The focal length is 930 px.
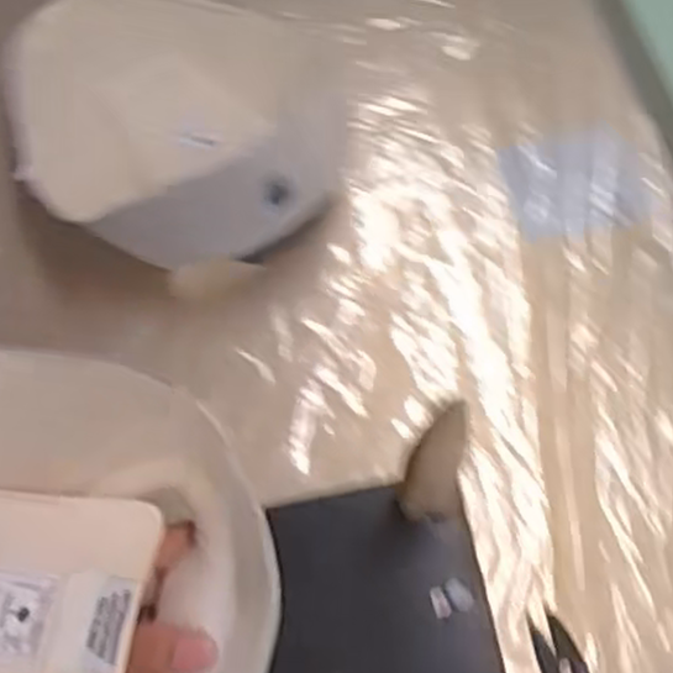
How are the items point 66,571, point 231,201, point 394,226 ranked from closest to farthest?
point 66,571 → point 231,201 → point 394,226

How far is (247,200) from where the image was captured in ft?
1.646

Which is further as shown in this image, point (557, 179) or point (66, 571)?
point (557, 179)

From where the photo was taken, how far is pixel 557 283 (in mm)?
568

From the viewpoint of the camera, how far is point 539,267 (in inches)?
22.51

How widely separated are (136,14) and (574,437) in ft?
1.288

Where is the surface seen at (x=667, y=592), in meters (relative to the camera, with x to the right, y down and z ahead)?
(0.178, 0.135, 0.499)

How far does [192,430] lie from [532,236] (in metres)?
0.278

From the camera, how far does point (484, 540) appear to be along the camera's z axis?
50.6cm

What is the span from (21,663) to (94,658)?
0.027m

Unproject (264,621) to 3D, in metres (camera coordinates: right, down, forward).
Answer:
(-0.027, 0.113, 0.398)

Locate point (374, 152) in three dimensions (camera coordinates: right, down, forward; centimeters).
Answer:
(2.6, -12.2, 60.2)

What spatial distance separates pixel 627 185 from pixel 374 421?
22.6cm

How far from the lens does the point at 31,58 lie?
59.5 cm

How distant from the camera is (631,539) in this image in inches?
20.17

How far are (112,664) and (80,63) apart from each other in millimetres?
373

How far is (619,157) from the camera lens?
0.589 metres

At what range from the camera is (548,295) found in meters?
0.566

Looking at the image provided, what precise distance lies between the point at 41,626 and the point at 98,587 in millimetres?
23

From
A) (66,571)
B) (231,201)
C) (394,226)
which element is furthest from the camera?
(394,226)

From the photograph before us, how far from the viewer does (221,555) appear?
41.1cm

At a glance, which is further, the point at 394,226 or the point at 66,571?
the point at 394,226
